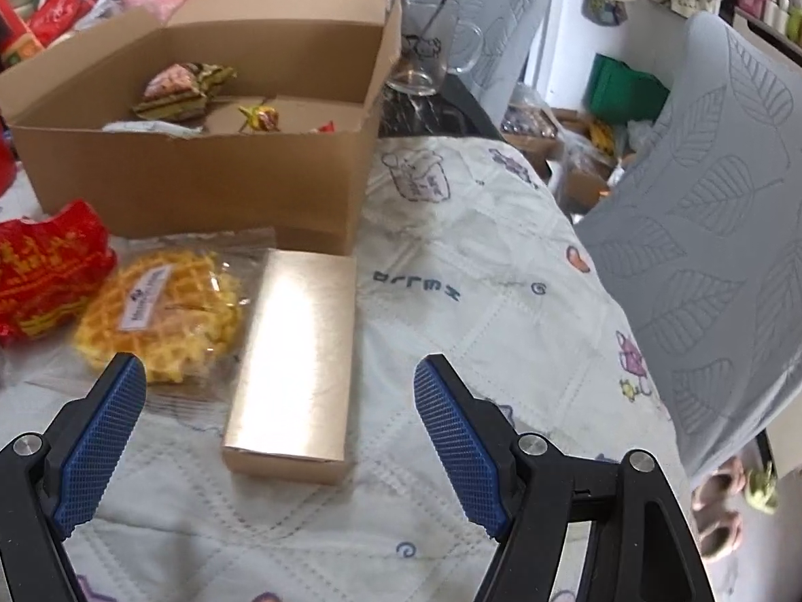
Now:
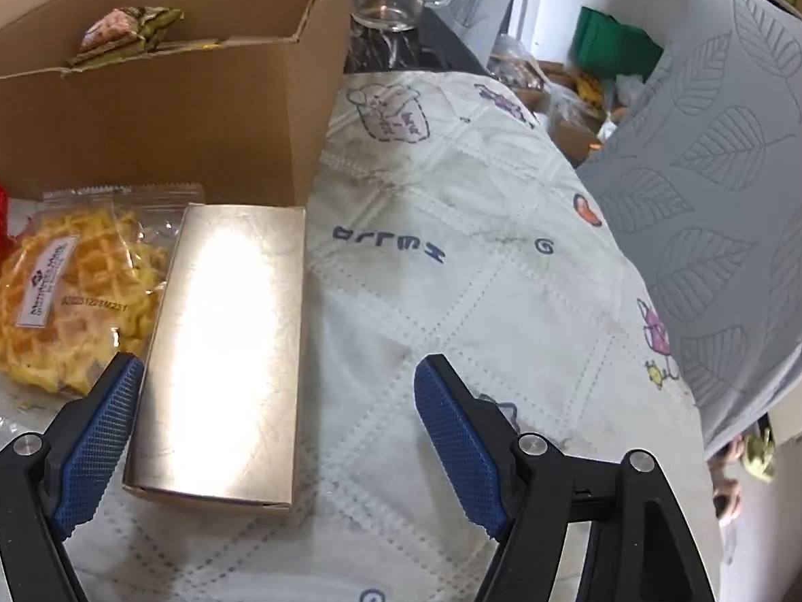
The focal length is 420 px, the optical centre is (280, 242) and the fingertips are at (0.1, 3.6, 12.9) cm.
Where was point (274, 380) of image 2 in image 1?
[332, 379]
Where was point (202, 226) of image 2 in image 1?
[278, 266]
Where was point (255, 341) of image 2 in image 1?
[317, 350]
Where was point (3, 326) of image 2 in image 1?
[104, 331]
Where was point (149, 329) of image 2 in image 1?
[232, 335]
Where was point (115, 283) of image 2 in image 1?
[205, 300]
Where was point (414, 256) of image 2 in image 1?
[436, 295]
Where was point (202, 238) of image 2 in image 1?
[277, 275]
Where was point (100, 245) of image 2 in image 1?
[190, 274]
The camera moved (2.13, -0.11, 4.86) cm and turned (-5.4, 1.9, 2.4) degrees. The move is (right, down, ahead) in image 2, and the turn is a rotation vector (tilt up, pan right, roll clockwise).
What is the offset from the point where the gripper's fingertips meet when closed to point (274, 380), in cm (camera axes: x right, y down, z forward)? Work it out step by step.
In image 1: (332, 379)
Lens distortion: too large to triangulate
Depth ~ 10.7 cm
Right of the camera = (x - centre x) * depth / focal length = (274 - 280) * 10.7 / 420 = -0.2 cm
Down from the camera = (y - centre y) * depth / focal length = (380 - 242) * 10.7 / 420 = 3.5 cm
Offset = (right, down, depth) - fingertips = (-0.2, 3.5, 10.7) - (0.1, 3.6, 12.9) = (-0.3, -0.1, -2.2) cm
If I closed now, would that point be between the fingertips? yes
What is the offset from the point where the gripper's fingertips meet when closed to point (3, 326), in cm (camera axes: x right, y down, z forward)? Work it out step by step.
In image 1: (104, 331)
Lens distortion: too large to triangulate
Depth ~ 13.5 cm
Right of the camera ~ -10.8 cm
Down from the camera ~ 3.3 cm
Offset = (right, down, depth) - fingertips = (-10.8, 3.3, 13.5) - (0.1, 3.6, 12.9) = (-10.9, -0.3, 0.6) cm
If I closed now, would that point be between the fingertips? no
